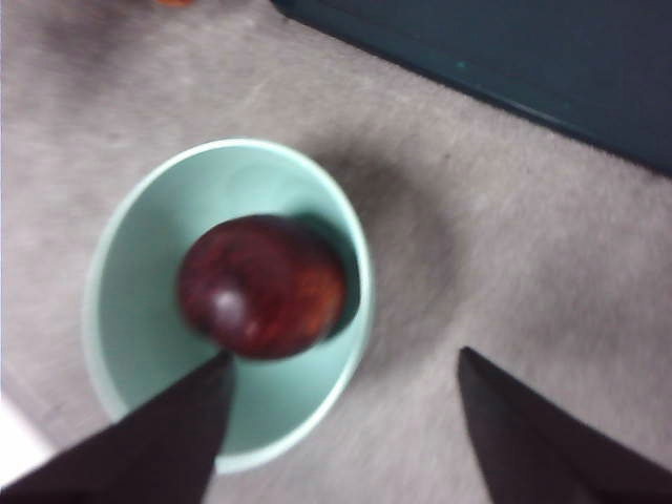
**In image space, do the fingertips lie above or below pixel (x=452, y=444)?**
above

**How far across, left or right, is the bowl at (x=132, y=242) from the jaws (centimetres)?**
left by 8.6 cm

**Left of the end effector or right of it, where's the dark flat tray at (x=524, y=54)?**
right

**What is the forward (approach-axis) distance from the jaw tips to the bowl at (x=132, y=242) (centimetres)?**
about 7.6 cm

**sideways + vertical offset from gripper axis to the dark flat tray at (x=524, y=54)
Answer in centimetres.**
right by 7.6 cm, then up by 7.7 cm

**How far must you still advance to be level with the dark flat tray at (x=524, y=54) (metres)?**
about 0.115 m

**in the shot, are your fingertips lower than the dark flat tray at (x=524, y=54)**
yes

